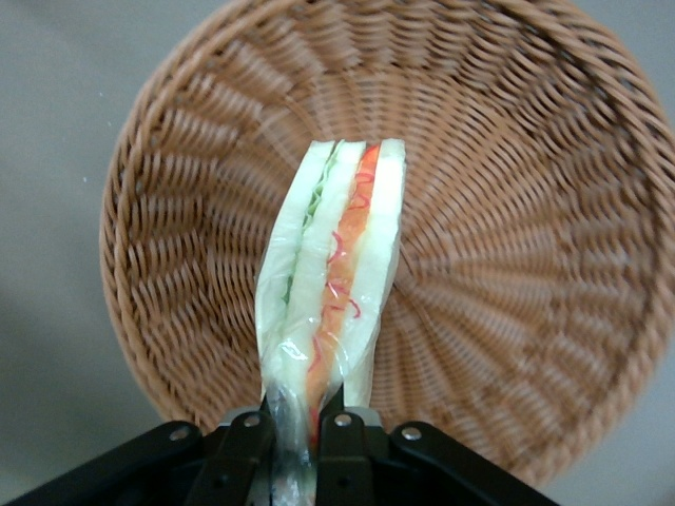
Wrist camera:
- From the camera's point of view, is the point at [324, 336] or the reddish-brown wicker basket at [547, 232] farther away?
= reddish-brown wicker basket at [547, 232]
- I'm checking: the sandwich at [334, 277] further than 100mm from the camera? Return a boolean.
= True
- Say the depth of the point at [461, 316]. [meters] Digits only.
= 0.250
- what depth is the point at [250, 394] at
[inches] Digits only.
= 10.1
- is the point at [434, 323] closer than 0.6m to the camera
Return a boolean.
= True
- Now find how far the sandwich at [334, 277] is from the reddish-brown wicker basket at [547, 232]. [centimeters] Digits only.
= 15.1
